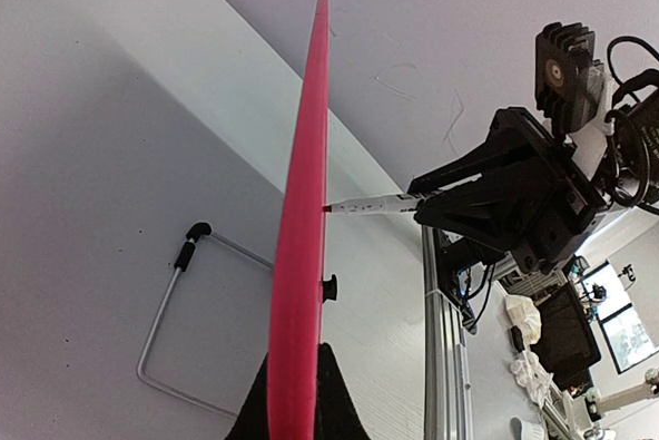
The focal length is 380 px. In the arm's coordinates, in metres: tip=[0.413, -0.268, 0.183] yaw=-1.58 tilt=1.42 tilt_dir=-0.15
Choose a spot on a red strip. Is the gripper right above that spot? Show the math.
Red strip: pixel (296, 312)
Where the gripper would land: (103, 426)
Error right in the picture ≈ -0.035 m (measured parallel to the ground, though from here the point appears right of the landing spot)
Error up in the picture ≈ -0.014 m (measured parallel to the ground, though from here the point appears above the landing spot)
Picture right, in the arm's axes = (cos(yaw), sin(yaw)) = (cos(-1.58), sin(-1.58)) = (-0.009, -1.000)
Picture up, in the arm's axes = (-sin(yaw), cos(yaw)) = (1.000, -0.009)
Move = error right × picture right + error up × picture up = -0.035 × (-0.009, -1.000) + (-0.014) × (1.000, -0.009) = (-0.014, 0.035) m
Target = tip + move = (0.413, -0.268) + (-0.014, 0.035) = (0.399, -0.233) m
Distance to move = √((-0.014)² + 0.035²) = 0.038 m
Lined up (within 0.02 m)? 0.038 ≥ 0.02, so no
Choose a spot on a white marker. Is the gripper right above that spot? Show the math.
White marker: pixel (394, 202)
Where the gripper would land: (103, 426)
Error right in the picture ≈ 0.067 m
Error up in the picture ≈ 0.109 m
Picture right, in the arm's axes = (cos(yaw), sin(yaw)) = (cos(-1.58), sin(-1.58)) = (-0.009, -1.000)
Picture up, in the arm's axes = (-sin(yaw), cos(yaw)) = (1.000, -0.009)
Move = error right × picture right + error up × picture up = 0.067 × (-0.009, -1.000) + 0.109 × (1.000, -0.009) = (0.108, -0.068) m
Target = tip + move = (0.413, -0.268) + (0.108, -0.068) = (0.521, -0.336) m
Distance to move = √(0.108² + (-0.068)²) = 0.128 m
Lined up (within 0.02 m)? 0.128 ≥ 0.02, so no
